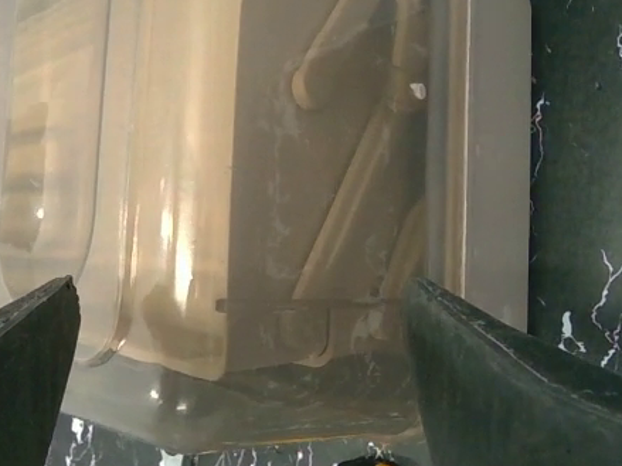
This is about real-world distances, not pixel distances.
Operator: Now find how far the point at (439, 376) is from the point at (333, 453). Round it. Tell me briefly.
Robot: approx 11 in
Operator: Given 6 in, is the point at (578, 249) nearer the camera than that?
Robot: nope
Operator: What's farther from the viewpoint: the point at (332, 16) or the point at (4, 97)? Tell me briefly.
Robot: That would be the point at (4, 97).
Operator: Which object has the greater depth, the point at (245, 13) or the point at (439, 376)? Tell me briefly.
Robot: The point at (245, 13), by depth.
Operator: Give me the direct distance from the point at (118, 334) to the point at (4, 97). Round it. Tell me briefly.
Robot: Around 4 in.
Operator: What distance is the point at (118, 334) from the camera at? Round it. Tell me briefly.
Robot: Estimated at 6 in.
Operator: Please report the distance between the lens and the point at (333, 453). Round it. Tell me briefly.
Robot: Approximately 15 in.
